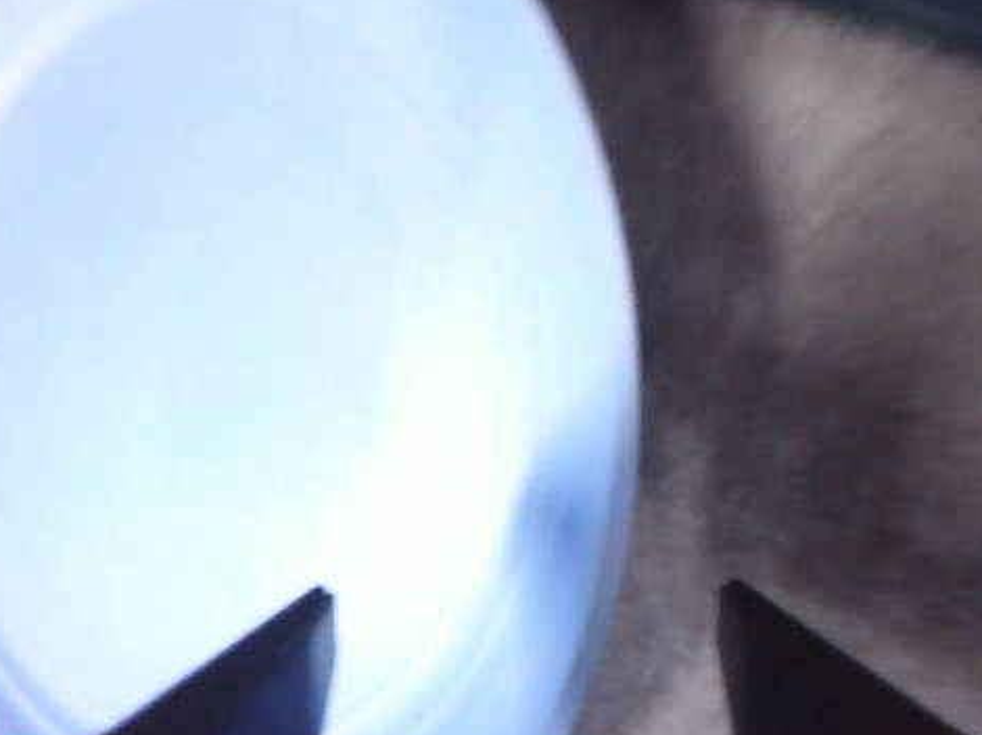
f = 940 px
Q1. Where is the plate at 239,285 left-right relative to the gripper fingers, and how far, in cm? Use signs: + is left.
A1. +5

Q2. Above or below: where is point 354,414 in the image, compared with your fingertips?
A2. above

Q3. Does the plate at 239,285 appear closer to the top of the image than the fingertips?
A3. yes

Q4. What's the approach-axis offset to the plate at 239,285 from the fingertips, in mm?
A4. 65

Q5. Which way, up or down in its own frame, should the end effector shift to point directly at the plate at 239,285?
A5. up

